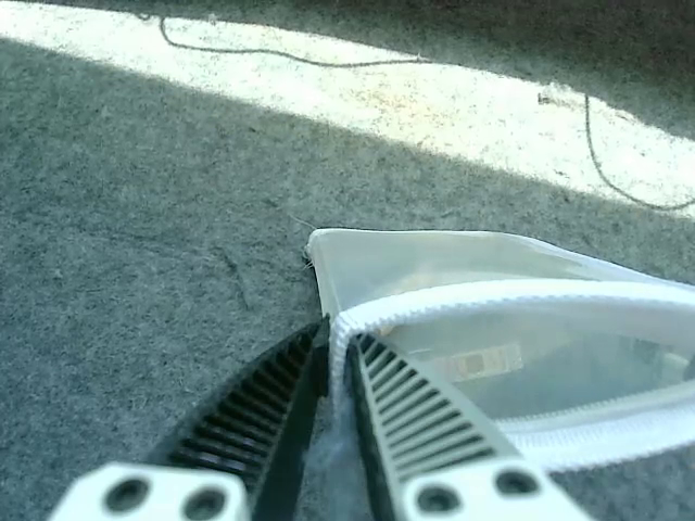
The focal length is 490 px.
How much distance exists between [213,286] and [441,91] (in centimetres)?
20.1

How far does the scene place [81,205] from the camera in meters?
0.305

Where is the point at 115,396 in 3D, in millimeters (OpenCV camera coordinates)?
(-131, 78, 279)

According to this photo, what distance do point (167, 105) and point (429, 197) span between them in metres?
0.182

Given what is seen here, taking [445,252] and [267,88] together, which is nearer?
[445,252]

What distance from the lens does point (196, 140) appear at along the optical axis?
320mm

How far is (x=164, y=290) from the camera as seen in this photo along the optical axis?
11.61 inches

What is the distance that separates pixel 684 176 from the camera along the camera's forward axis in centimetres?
33.3

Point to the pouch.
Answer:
[489,315]

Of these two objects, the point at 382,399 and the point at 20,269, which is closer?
the point at 382,399

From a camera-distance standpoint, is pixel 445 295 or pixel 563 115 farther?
pixel 563 115

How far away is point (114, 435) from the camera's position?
0.899ft

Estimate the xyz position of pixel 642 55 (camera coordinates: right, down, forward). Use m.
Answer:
(0.213, -0.146, 0.354)

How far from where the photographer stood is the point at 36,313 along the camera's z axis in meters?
0.288

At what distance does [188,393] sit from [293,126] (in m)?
0.179

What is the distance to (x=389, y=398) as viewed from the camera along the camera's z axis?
104 millimetres

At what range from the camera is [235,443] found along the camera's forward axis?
0.093 m

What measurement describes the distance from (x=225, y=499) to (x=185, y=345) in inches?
8.96
